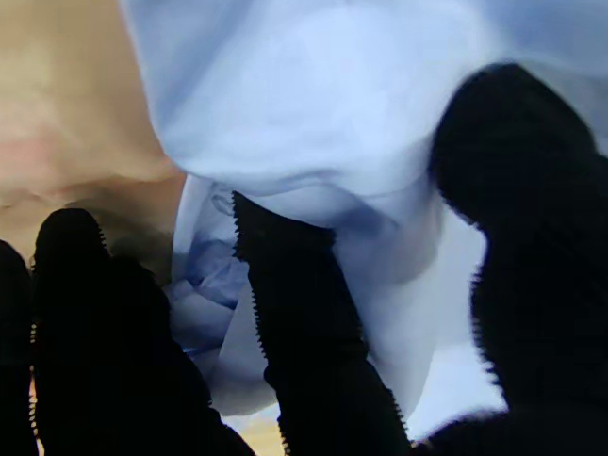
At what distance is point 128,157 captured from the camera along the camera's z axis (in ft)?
0.386

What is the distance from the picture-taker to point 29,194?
11.9 centimetres

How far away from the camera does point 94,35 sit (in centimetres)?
9.1

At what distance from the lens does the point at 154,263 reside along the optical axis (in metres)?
0.143

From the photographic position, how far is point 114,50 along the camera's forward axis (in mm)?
94

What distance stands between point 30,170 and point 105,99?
2.8cm

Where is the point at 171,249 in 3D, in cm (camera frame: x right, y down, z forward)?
(-3.7, 0.6, 14.0)

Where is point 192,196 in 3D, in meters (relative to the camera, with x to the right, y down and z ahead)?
(-0.029, -0.008, 0.129)

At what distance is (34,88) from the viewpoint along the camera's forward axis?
0.097 m

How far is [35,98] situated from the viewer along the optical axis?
0.325ft

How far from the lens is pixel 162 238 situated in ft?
0.451

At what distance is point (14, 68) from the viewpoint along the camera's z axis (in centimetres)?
9.3

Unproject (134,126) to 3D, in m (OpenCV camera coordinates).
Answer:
(-0.038, -0.023, 0.111)
